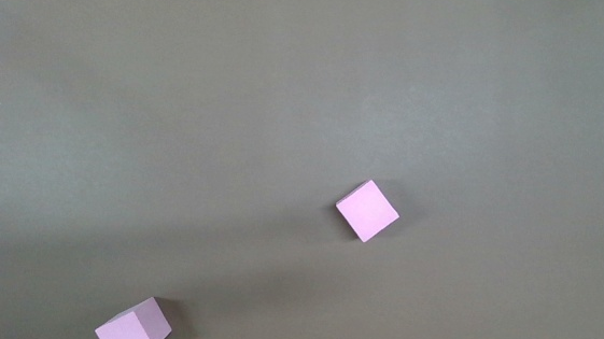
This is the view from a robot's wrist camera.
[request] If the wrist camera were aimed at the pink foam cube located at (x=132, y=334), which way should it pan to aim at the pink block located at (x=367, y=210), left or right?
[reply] right
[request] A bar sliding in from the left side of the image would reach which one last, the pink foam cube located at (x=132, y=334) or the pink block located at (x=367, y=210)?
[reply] the pink block
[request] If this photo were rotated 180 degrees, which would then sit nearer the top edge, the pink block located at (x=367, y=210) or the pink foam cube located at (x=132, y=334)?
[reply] the pink foam cube
